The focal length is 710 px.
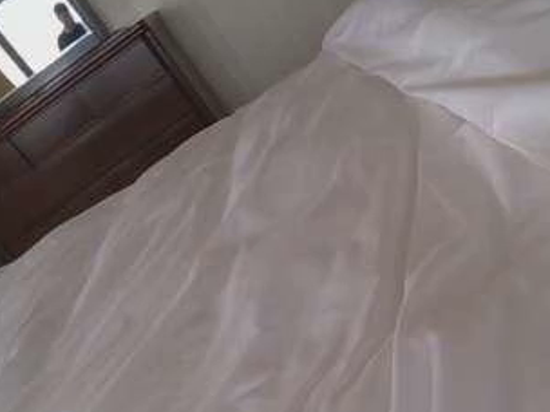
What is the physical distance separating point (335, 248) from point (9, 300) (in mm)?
843

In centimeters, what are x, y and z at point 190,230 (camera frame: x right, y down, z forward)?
(-11.4, 3.6, 98.9)

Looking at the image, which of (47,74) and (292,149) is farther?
(47,74)

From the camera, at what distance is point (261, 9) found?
343.7cm

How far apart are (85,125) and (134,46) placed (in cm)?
39.0

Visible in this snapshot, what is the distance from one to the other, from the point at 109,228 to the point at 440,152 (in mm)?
769

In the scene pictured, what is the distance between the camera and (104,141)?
3114 millimetres

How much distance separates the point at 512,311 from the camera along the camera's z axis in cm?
41.8

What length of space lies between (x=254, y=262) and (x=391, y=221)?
166 millimetres

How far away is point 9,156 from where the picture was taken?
3118 millimetres

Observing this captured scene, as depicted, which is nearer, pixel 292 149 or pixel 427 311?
pixel 427 311

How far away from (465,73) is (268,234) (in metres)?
0.266

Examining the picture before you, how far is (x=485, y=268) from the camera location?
482mm

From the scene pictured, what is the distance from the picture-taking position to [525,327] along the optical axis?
1.307 ft

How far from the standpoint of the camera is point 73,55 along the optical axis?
135.41 inches

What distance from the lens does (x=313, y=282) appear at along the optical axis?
61.9 cm

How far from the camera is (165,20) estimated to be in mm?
3432

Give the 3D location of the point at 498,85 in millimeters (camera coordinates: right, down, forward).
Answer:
(194, -103, 619)

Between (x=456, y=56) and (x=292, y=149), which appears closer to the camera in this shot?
(x=456, y=56)

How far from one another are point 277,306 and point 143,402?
0.149 metres

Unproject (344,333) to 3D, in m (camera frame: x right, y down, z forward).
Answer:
(0.052, 0.095, 0.516)

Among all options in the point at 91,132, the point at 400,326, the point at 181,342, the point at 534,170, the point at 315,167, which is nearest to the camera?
the point at 400,326

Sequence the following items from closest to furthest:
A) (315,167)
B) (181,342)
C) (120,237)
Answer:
(181,342) < (315,167) < (120,237)
